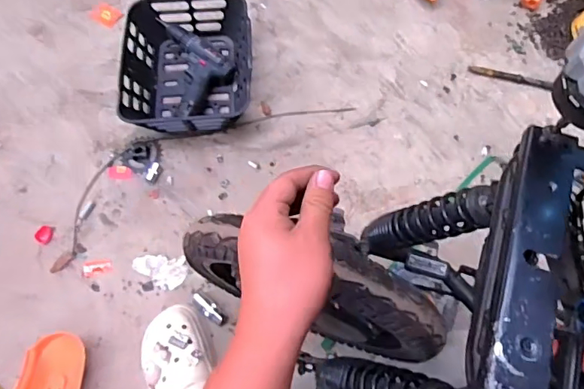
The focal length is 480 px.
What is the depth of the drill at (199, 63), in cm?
106.0
